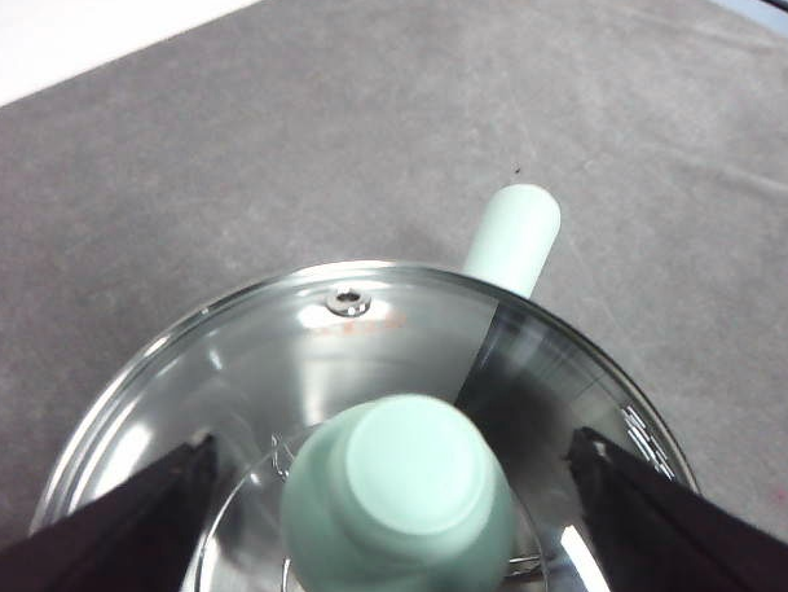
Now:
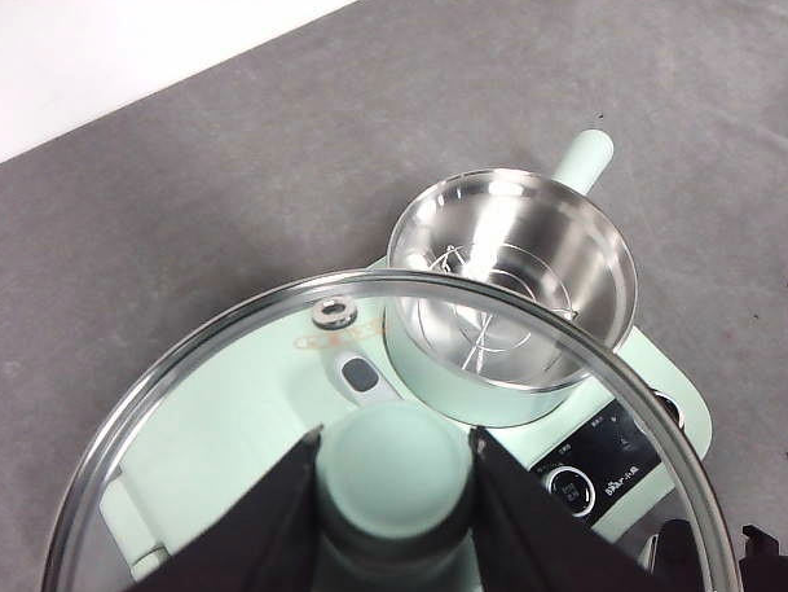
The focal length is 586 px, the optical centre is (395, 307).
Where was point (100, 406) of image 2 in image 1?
out of view
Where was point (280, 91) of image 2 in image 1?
[20, 170]
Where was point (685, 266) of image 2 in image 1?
[685, 382]
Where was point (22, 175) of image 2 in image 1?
out of view
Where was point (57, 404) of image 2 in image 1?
out of view
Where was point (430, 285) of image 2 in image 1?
moved
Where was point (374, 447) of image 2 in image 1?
moved
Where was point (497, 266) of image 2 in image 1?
hidden
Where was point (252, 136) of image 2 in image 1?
out of view
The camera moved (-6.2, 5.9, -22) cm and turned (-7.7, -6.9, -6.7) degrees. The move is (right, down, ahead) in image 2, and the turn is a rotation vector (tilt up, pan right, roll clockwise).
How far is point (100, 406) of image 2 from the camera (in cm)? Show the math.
Same point in image 1: out of view, so can't triangulate
Depth by eye: about 45.7 cm
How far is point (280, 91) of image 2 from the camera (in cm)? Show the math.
Same point in image 1: (20, 170)
Lens distortion: small
Without the rotation = (20, 170) rotated by (7.7, 6.9, 6.7) degrees = (121, 57)
Disparity in x = 121 - 280 = -159 px
Pixels from centre = 121 - 395 = -274 px
Depth = (focal length * move right - pixels from centre * move ahead) / disparity = (586 * (-6.2) - (-274) * (-22)) / (-159) = (-3633.2 - 6028) / (-159) = -9661.2 / (-159) = 60.8 cm
